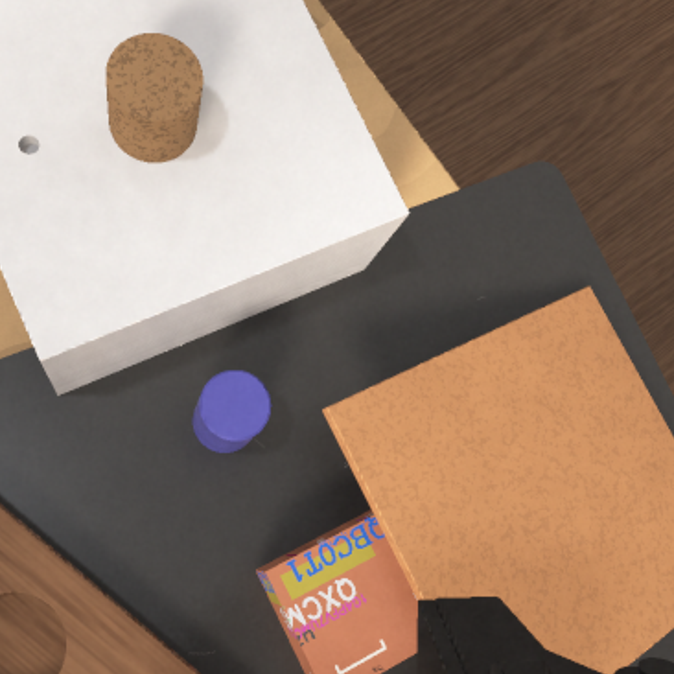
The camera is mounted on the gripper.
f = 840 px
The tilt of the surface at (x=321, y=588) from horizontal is 0°.
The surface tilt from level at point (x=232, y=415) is 0°.
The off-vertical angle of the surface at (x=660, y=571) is 75°.
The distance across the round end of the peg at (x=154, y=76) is 3 cm.
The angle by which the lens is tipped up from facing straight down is 19°.
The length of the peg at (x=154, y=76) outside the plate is 3 cm.
